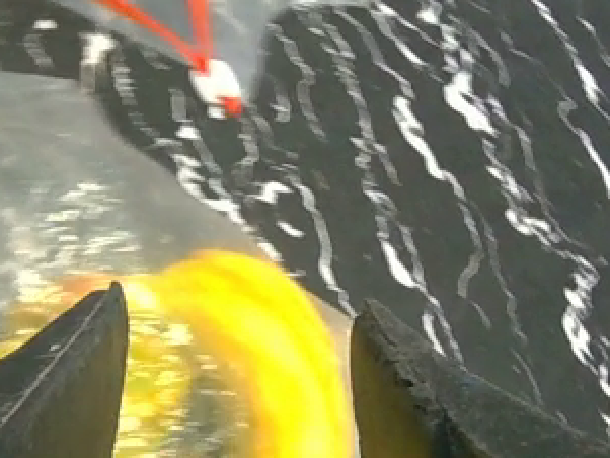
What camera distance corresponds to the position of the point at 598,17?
1.972 ft

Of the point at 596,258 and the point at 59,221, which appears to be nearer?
the point at 59,221

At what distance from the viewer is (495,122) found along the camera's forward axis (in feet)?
1.625

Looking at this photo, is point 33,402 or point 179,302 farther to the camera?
point 179,302

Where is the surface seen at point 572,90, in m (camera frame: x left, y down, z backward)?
(-0.180, -0.094, -0.550)

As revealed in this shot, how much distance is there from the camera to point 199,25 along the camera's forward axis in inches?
11.52

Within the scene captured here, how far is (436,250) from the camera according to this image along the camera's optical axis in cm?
43.2

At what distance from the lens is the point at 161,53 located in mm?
385

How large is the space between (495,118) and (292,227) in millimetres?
177

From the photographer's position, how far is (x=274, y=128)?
405 millimetres

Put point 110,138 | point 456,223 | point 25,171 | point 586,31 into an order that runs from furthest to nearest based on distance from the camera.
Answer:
point 586,31 → point 456,223 → point 110,138 → point 25,171

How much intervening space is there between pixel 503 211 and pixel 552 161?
2.58 inches

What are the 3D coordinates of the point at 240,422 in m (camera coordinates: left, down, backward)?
(0.023, 0.067, -0.277)

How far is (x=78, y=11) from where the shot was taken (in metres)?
0.368

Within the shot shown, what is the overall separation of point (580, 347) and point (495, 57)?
0.189 m

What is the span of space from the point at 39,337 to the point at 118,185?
23.8 centimetres

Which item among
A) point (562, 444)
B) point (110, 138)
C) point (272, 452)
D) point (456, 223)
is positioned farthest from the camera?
point (456, 223)

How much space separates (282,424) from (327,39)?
24.4 cm

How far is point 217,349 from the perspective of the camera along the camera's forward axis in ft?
0.925

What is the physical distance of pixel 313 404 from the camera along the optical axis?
0.285m

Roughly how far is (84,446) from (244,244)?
0.261m

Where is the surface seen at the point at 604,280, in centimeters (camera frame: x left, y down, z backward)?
(-18.0, 3.1, -49.5)

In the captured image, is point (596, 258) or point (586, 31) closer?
point (596, 258)
